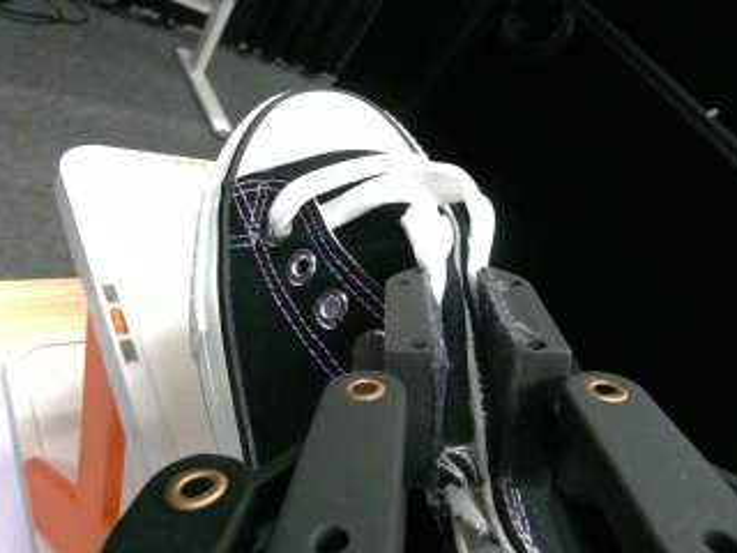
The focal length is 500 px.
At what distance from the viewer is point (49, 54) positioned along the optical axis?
1.590m

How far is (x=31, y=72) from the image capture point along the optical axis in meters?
1.495

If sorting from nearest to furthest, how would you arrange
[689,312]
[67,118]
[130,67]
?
[689,312] → [67,118] → [130,67]

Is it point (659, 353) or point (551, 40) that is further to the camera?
point (551, 40)

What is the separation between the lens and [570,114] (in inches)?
49.57

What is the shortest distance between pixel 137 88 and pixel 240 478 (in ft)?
6.328

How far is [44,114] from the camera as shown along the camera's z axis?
1423 millimetres

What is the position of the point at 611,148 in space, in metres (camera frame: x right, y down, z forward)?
(0.605, -0.319, 1.194)

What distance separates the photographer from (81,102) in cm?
153.0

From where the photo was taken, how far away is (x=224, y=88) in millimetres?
2021

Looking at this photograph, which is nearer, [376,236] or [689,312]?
[376,236]

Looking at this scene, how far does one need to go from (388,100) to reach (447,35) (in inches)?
11.08

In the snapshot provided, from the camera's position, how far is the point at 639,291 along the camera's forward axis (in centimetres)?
119.1

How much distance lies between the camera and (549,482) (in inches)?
2.89

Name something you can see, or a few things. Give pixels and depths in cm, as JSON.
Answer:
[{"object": "black sneaker", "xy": [293, 277], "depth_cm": 11.1}, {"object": "shelf stand", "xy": [139, 231], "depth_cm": 23.1}]

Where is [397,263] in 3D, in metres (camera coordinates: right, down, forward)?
(0.007, -0.003, 0.116)

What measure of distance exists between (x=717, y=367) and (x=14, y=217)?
164.0cm

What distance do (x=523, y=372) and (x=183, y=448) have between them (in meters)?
0.144
